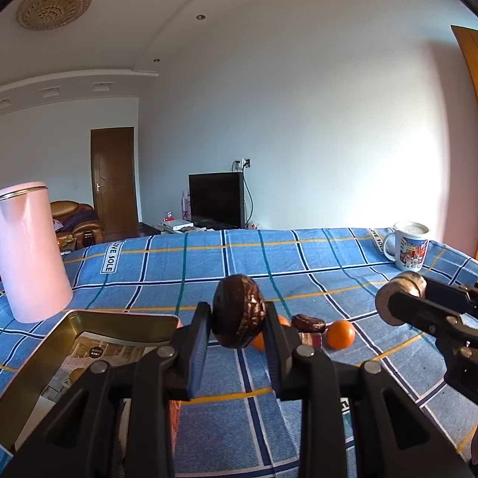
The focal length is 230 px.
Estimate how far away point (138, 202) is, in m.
4.115
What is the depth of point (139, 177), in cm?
391.7
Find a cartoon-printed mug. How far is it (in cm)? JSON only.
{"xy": [410, 234], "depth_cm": 36.5}
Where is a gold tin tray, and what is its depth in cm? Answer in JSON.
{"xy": [132, 329], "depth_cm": 22.6}
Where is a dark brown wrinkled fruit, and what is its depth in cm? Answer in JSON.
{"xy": [238, 314], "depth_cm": 9.9}
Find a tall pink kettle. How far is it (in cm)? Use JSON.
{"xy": [46, 294], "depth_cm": 25.9}
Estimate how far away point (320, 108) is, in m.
1.118
